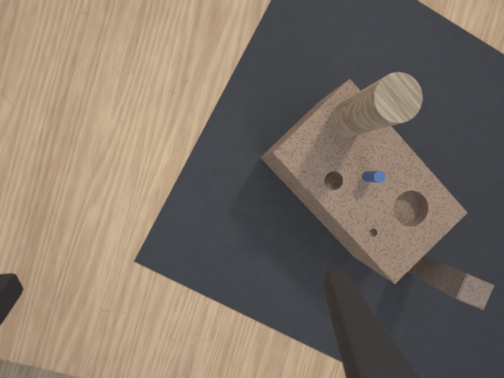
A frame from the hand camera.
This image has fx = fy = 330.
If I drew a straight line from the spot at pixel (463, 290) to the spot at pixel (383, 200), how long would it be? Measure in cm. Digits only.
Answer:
7
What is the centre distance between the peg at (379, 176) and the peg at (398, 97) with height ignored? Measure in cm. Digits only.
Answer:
3
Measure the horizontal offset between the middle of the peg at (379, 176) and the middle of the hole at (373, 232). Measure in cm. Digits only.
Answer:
3
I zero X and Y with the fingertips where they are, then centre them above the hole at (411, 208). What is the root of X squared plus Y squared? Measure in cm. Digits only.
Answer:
12
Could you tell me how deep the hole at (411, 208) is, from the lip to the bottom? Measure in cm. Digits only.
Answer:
1
